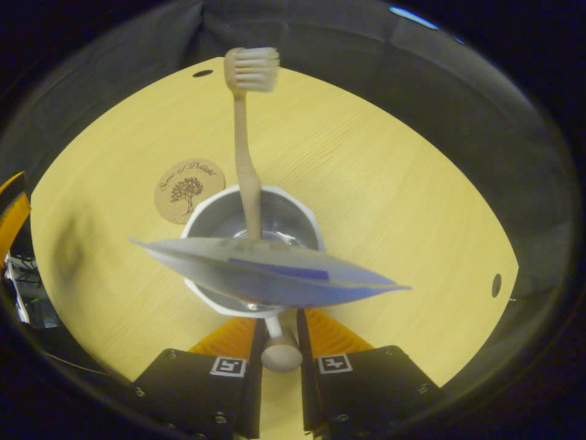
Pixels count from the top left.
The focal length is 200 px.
depth of the round cork coaster at pixel 188,190
(A) 0.114 meters
(B) 0.212 meters
(C) 0.062 meters
Answer: (B)
The point at 300,187 closer than 0.09 meters to the lens?
(A) Yes
(B) No
Answer: (B)
Please determine how far apart the round cork coaster at pixel 188,190 and the desktop at pixel 375,184 are.
(A) 0.245 meters
(B) 0.387 meters
Answer: (A)
distance camera the point at 405,292
(A) 0.337 meters
(B) 0.198 meters
Answer: (B)
Tell me how far into the scene the desktop at pixel 375,184 sits, measured from the camera.
(A) 0.510 meters
(B) 0.250 meters
(C) 2.118 meters
(D) 1.039 meters
Answer: (B)
Compare the depth of the point at 223,123 and the point at 137,296. Which is farther?
(A) the point at 137,296
(B) the point at 223,123
Answer: (B)
If you measured straight from the point at 137,296 to the point at 218,180 with a ruler, what would you get?
(A) 0.193 meters
(B) 0.095 meters
Answer: (A)
The point at 218,180 — depth?
(A) 0.220 meters
(B) 0.347 meters
Answer: (A)
